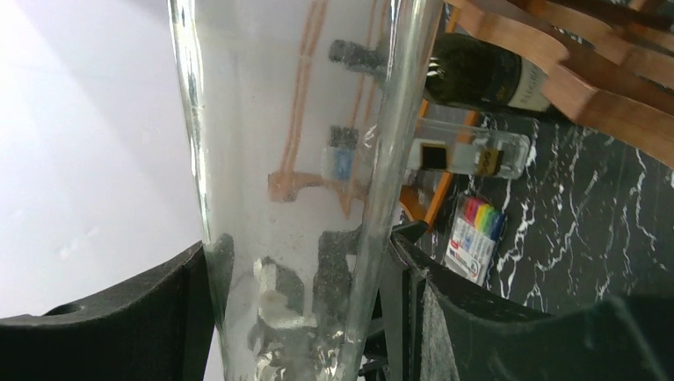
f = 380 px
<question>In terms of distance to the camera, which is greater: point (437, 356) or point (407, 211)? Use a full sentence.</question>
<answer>Given point (437, 356) and point (407, 211), the farther one from the lens is point (407, 211).</answer>
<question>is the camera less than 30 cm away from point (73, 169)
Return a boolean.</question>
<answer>False</answer>
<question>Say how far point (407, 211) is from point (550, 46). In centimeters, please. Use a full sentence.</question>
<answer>The actual distance between point (407, 211) and point (550, 46) is close to 59.0 cm.</answer>
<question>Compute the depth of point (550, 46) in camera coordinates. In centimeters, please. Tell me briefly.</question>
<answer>The z-distance from the camera to point (550, 46) is 19.5 cm.</answer>
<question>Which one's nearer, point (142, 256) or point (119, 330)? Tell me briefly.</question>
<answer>Depth-wise, of point (142, 256) and point (119, 330), the nearer is point (119, 330).</answer>
